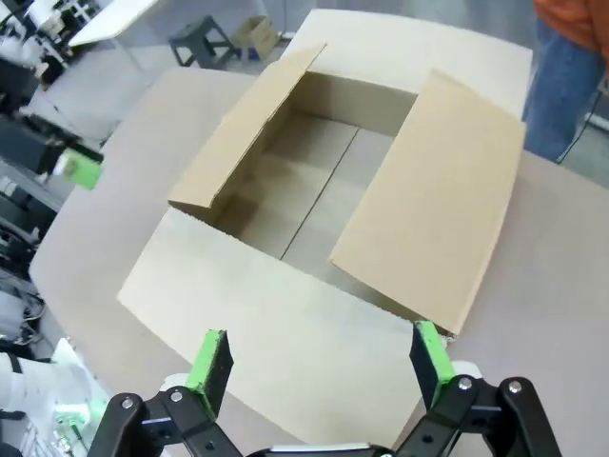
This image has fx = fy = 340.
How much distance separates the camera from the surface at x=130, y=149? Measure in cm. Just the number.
63.3
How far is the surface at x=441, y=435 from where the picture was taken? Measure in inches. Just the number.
2.9
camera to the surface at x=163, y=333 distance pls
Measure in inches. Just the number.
12.9
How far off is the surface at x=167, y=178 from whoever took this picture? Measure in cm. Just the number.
56.1
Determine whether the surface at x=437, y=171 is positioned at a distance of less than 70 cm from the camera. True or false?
True
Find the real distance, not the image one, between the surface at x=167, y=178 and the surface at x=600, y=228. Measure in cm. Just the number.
67.2
